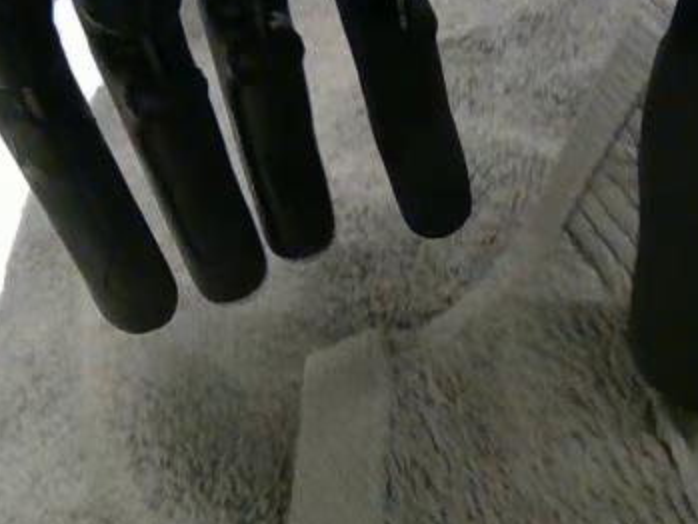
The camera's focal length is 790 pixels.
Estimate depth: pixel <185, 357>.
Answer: Looks like 21 centimeters.
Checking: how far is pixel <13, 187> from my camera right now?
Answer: Close to 38 centimeters.
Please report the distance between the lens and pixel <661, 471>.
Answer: It's roughly 14 centimeters from the lens.
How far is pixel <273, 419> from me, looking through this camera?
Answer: The camera is 18 centimeters from pixel <273, 419>.
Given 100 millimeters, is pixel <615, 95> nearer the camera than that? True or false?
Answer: false
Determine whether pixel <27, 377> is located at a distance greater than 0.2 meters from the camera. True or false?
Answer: true
